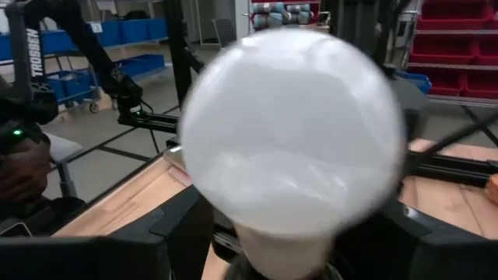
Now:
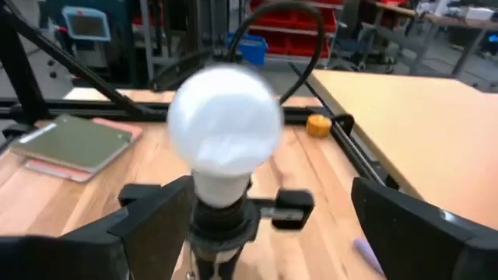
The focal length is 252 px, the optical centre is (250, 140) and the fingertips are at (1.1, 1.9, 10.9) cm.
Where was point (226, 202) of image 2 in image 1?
[283, 276]
